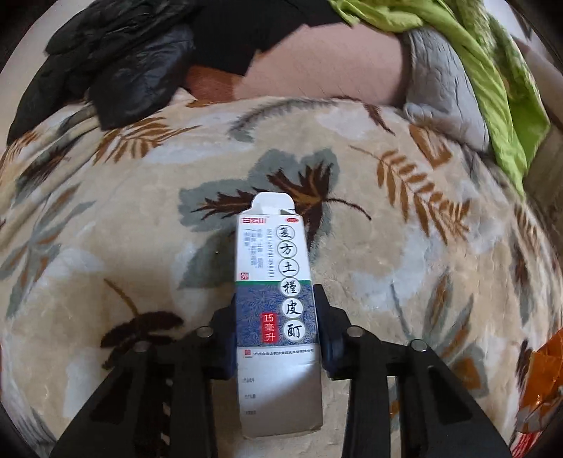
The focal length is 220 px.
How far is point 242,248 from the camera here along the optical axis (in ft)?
0.33

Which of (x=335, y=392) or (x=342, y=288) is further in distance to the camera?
(x=342, y=288)

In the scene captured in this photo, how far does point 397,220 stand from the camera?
17.3 cm

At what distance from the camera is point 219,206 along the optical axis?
160 millimetres

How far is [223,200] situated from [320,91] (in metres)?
0.33

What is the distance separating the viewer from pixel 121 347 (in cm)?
8.9

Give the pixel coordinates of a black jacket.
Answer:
(116,56)

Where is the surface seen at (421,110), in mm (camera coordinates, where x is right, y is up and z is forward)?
(282, 248, 311)

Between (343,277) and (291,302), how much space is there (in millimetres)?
59

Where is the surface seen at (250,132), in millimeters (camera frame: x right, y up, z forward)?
(-34, 115, 225)

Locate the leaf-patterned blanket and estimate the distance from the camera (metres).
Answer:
(106,247), 0.120 metres

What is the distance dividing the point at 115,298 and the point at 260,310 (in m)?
0.10

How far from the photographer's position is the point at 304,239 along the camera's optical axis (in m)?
0.11

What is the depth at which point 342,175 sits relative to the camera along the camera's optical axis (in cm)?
19.3

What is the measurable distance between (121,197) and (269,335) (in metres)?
0.17

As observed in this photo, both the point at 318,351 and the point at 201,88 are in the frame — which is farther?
the point at 201,88

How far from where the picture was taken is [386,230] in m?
0.16

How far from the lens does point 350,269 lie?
0.459 feet

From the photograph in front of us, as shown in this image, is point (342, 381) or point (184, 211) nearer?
point (342, 381)
